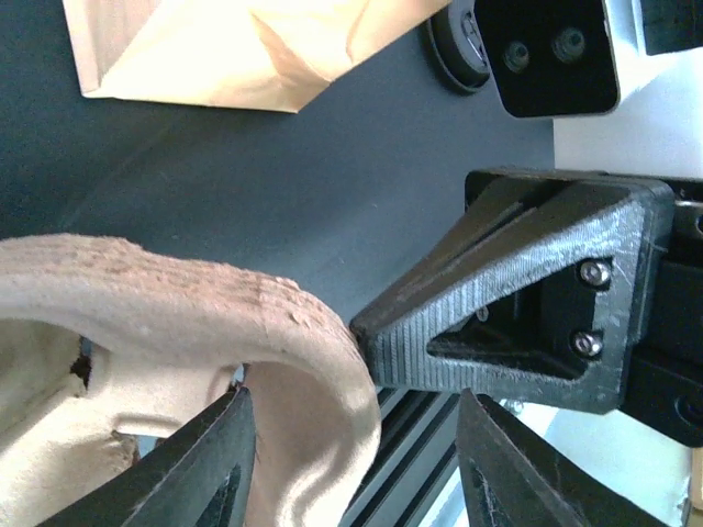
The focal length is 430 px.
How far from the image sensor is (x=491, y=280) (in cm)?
10.6

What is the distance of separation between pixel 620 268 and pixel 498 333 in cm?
4.4

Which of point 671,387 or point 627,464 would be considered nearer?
point 671,387

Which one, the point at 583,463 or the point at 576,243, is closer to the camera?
the point at 576,243

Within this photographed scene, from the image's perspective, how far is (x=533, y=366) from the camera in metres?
0.122

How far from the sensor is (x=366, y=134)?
0.285 metres

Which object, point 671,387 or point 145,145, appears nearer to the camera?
point 671,387

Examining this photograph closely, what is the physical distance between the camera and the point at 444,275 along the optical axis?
11.1cm

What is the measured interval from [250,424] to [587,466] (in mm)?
492

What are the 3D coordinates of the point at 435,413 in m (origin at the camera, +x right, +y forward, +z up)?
(0.060, 0.312, -0.106)

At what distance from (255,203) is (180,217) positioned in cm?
4.1

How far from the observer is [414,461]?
29.4cm

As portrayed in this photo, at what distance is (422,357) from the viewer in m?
0.106

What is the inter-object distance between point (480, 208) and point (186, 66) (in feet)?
0.476

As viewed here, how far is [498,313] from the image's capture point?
0.143 meters

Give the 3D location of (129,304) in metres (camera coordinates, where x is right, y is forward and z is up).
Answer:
(-0.037, 0.071, -0.006)

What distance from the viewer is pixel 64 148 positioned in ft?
0.576
